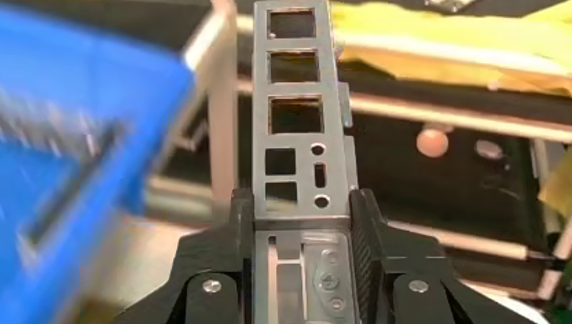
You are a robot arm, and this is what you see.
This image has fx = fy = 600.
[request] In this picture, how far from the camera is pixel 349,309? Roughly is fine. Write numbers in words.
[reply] six inches
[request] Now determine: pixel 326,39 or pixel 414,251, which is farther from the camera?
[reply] pixel 326,39
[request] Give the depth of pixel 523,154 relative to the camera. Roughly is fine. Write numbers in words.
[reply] sixty-two inches
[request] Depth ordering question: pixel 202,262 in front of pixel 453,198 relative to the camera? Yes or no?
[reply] yes
